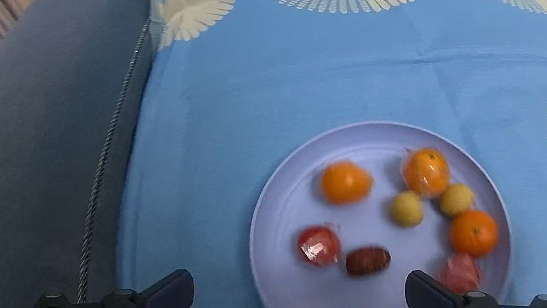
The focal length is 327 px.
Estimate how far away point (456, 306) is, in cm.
9.3
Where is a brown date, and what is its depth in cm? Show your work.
Location: (367, 261)
Edge pixels: (345, 263), (390, 257)
Span in pixels = √((390 − 345)² + (263 − 257)²) = 45 px
Physical span ≈ 3.2 cm
Depth = focal length × physical span ÷ span in pixels = 327 × 3.2 ÷ 45 = 23.3 cm
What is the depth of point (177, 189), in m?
0.285
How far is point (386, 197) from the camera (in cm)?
25.6
